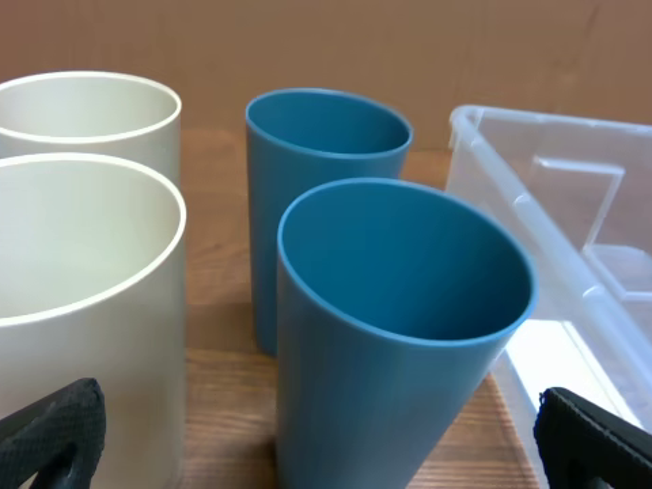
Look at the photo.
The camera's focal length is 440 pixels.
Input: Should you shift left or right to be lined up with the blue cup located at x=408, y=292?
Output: right
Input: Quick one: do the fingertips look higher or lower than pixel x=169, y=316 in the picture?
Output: lower
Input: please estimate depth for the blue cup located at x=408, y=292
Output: 21.1 cm
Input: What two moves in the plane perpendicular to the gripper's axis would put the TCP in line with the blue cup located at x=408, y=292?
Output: right: 4.0 cm, then down: 4.1 cm
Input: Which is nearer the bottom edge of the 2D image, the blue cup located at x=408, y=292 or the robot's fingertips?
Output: the robot's fingertips
